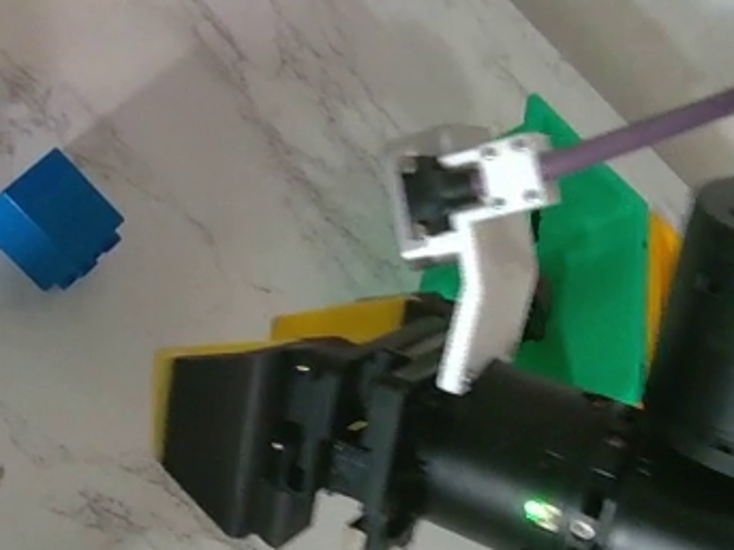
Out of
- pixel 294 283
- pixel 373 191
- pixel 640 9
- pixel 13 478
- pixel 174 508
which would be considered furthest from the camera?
pixel 640 9

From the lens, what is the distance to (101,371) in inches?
13.25

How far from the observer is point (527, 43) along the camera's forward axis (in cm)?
67.2

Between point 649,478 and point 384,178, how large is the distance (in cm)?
30.7

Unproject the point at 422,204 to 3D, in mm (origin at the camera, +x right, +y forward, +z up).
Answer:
(16, 246, 20)

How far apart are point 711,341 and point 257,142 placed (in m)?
0.29

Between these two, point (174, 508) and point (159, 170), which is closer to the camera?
point (174, 508)

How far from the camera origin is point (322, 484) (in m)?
0.24

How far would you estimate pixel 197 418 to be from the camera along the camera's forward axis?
245 millimetres

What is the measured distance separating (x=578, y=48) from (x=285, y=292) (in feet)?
1.41

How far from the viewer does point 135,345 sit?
35.1 cm

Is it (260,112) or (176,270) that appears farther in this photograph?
(260,112)

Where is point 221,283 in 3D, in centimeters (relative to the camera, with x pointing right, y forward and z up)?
(-6.9, 39.3, -0.4)

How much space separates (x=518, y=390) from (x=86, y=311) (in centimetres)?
18.6

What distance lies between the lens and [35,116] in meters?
0.35

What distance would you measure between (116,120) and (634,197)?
0.32 meters

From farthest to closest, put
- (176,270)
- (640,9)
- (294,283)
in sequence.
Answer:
(640,9) → (294,283) → (176,270)

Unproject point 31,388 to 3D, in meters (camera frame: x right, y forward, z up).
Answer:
(-0.129, 0.314, -0.044)

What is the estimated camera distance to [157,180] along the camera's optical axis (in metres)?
0.39

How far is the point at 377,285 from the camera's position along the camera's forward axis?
0.47 metres

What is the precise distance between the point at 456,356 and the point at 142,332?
165mm

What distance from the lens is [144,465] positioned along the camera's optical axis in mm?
336
